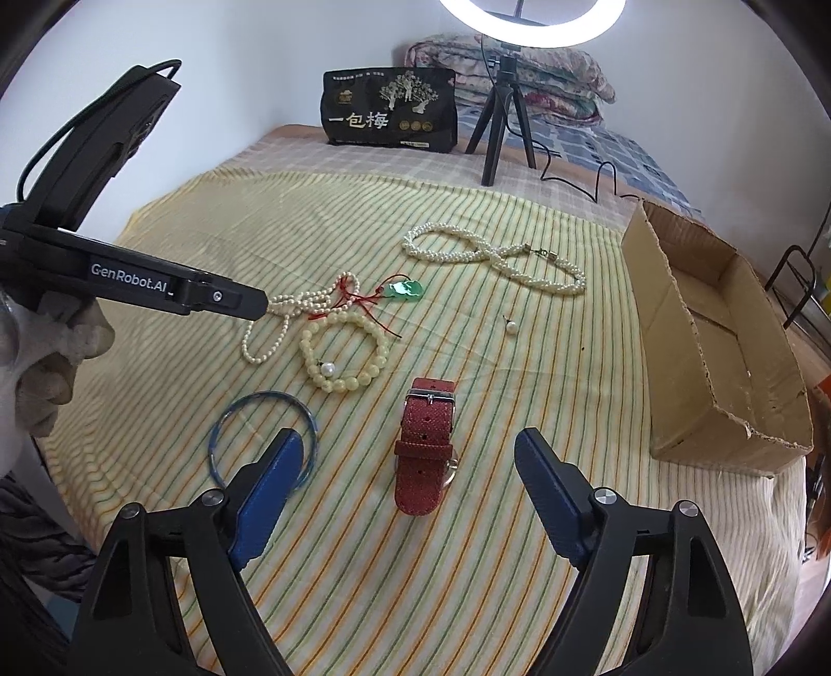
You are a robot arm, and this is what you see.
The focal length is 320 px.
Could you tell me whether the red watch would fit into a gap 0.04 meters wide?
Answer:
Yes.
